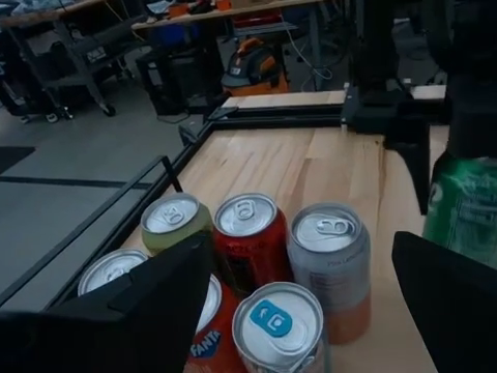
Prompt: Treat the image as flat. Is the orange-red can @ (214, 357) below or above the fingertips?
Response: below

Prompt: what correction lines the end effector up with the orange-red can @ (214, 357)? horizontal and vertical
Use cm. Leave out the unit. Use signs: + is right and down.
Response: [-4.9, +11.9]

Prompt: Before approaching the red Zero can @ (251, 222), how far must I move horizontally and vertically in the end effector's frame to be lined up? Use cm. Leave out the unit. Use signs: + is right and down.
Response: [-3.1, +6.4]

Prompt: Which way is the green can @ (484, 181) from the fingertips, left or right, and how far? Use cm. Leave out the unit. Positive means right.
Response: +10.8

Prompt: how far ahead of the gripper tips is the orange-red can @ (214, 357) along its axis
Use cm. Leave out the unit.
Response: 6.8

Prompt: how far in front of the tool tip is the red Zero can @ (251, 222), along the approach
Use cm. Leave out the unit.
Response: 15.5

